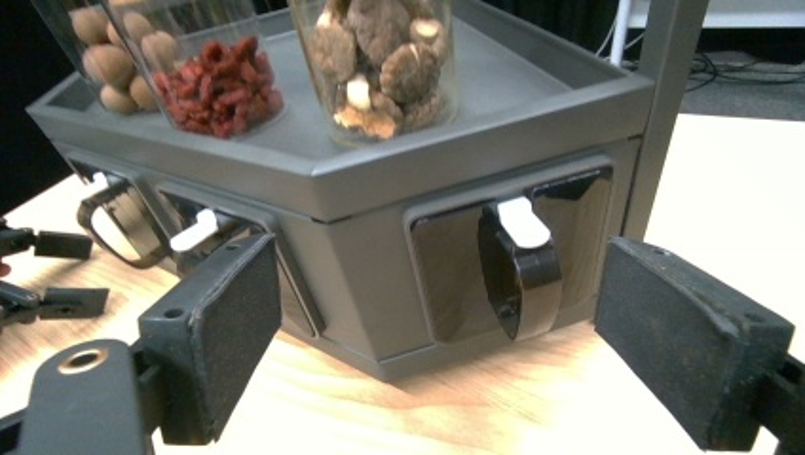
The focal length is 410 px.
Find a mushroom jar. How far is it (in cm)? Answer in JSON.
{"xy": [376, 42], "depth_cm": 15.2}
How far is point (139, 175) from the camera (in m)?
0.218
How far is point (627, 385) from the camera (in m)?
0.212
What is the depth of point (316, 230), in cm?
15.4
